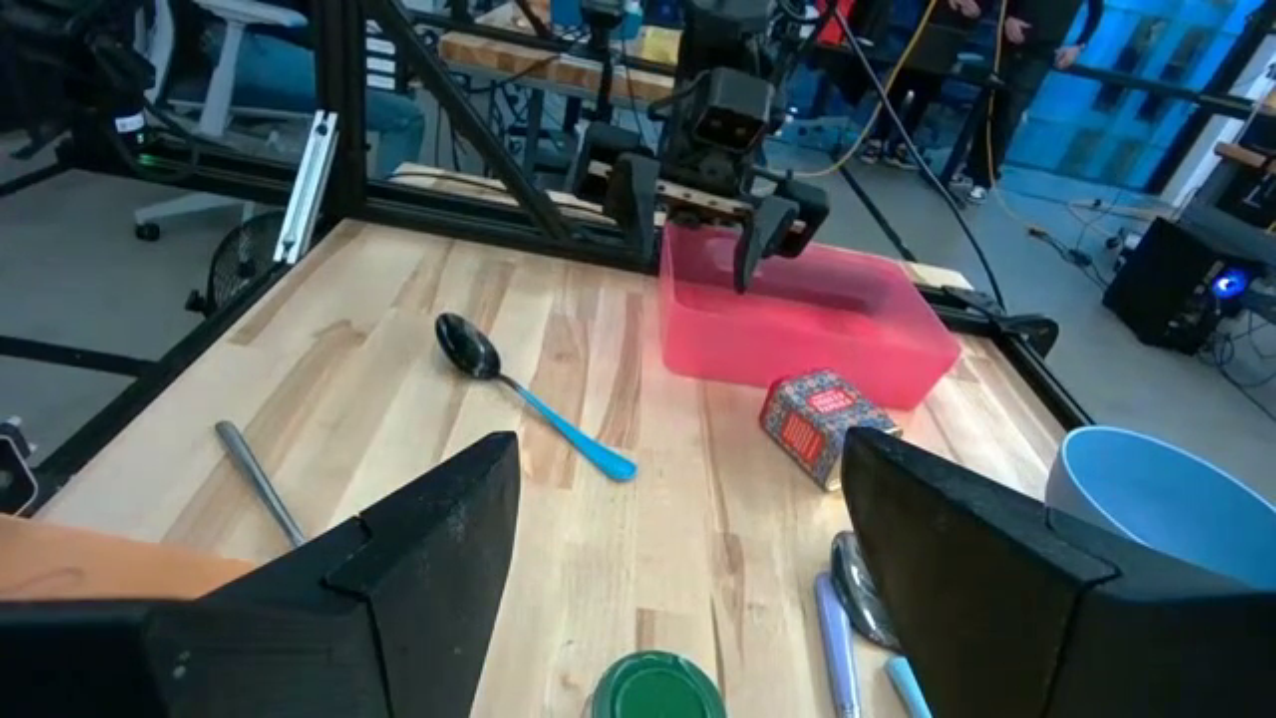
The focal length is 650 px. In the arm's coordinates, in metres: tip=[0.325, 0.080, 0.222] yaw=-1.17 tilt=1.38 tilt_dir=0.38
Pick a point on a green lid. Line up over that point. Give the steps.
Green lid: pixel (652, 687)
Where the gripper would land: below the picture
Gap right in the picture ~ 0.013 m
Gap up in the picture ~ 0.039 m
Picture right, in the arm's axes = (cos(yaw), sin(yaw)) = (cos(-1.17), sin(-1.17)) = (0.390, -0.921)
Picture up, in the arm's axes = (-sin(yaw), cos(yaw)) = (0.921, 0.390)
Move = gap right * picture right + gap up * picture up = 0.013 * (0.390, -0.921) + 0.039 * (0.921, 0.390) = (0.041, 0.003) m
New position = tip + move = (0.325, 0.080) + (0.041, 0.003) = (0.366, 0.083) m
Distance to move = sqrt(0.041**2 + 0.003**2) = 0.041 m
Lined up before moving (within 0.02 m)? 0.041 >= 0.02, so no
